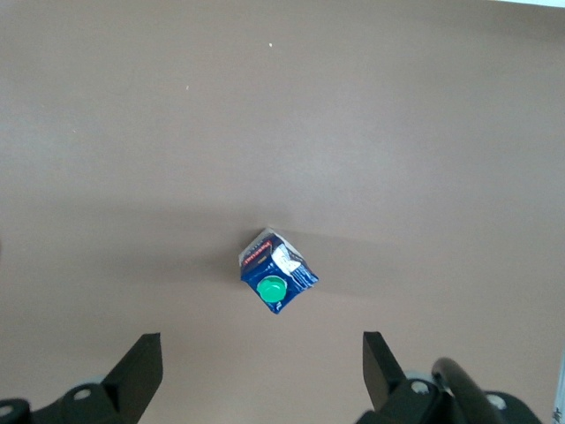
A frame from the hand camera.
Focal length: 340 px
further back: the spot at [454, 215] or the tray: not in the image
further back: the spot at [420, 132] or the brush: can't see any brush
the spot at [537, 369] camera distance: 63.1 cm
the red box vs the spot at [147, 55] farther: not in this picture
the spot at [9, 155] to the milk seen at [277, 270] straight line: 51.2 cm
